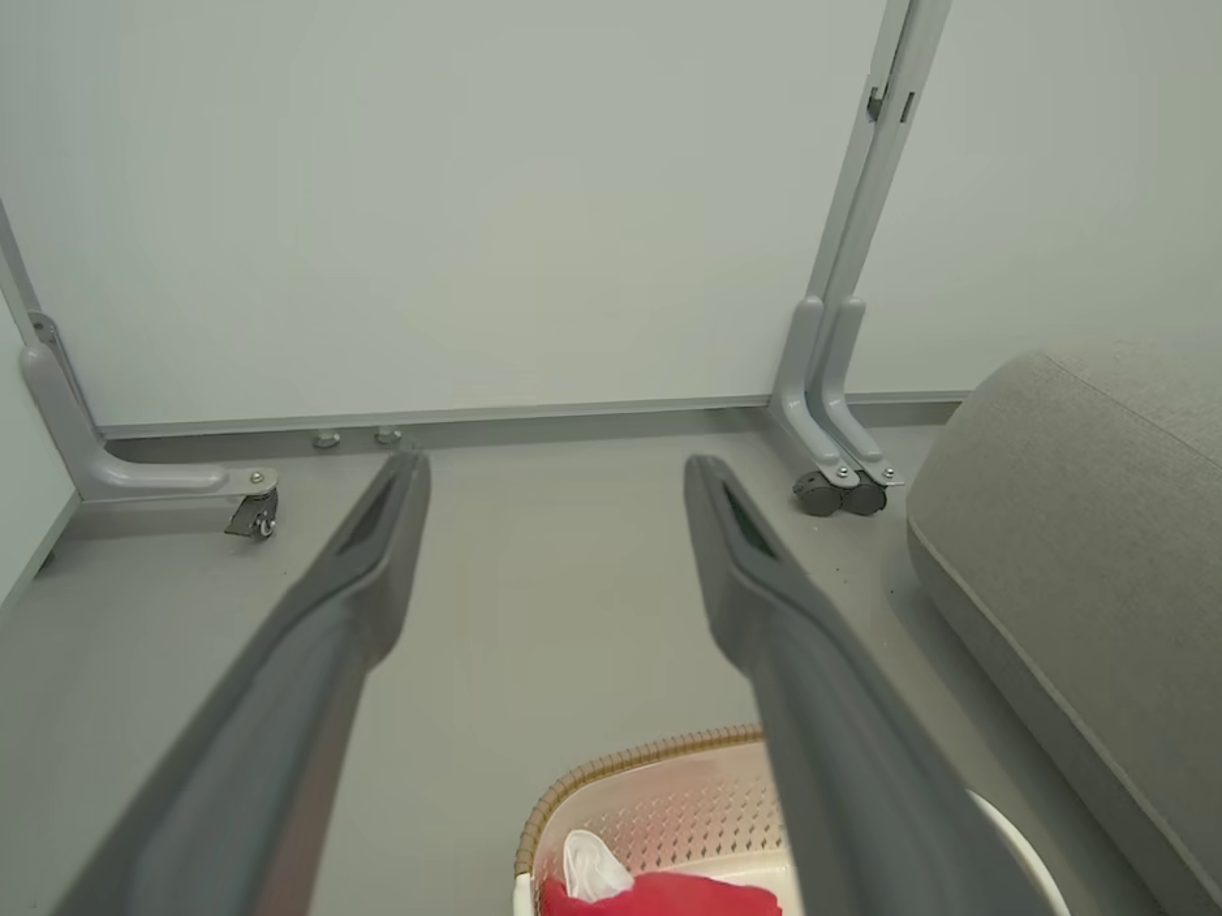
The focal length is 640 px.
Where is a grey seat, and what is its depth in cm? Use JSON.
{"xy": [1141, 494], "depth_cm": 45.7}
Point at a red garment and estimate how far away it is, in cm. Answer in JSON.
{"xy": [672, 894], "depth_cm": 42.6}
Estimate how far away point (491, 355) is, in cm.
84.7
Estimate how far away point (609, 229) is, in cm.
77.9
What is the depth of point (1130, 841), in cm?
46.5
